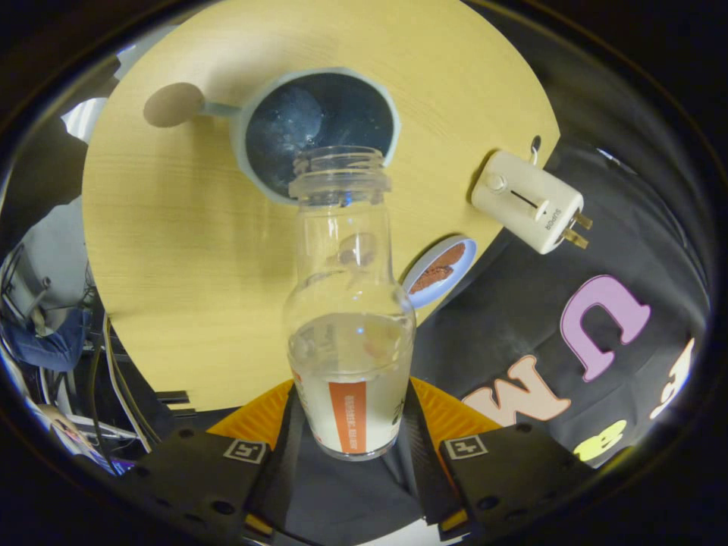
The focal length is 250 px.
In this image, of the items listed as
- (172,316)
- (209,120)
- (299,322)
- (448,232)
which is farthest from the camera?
(448,232)

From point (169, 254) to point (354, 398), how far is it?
0.245m

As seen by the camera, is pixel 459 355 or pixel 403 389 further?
pixel 459 355

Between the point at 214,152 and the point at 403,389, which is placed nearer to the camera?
the point at 403,389

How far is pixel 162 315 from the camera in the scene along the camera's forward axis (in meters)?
0.244

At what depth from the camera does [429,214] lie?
38.7cm

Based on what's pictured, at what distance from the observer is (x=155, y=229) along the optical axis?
17.5cm

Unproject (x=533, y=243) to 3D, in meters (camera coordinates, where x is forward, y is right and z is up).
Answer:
(0.329, 0.272, 0.058)

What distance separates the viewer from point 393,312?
9.7 cm

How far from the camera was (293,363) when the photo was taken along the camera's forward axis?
9.9 cm

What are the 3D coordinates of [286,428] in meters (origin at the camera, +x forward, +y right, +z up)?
(0.084, -0.033, -0.077)

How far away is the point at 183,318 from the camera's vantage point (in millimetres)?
270

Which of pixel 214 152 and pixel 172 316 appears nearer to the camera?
pixel 214 152

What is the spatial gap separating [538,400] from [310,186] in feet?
3.070

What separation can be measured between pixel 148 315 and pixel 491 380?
0.951m

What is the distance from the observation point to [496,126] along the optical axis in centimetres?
29.5

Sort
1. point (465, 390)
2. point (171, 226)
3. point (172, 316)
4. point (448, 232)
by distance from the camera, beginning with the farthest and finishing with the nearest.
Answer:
point (465, 390)
point (448, 232)
point (172, 316)
point (171, 226)

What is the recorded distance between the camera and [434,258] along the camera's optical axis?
1.415 ft

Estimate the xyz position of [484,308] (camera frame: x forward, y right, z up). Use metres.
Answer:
(0.801, 0.428, -0.139)

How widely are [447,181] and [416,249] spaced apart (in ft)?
0.503

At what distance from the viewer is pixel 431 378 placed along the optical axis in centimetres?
86.9

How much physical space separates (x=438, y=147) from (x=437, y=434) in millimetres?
355
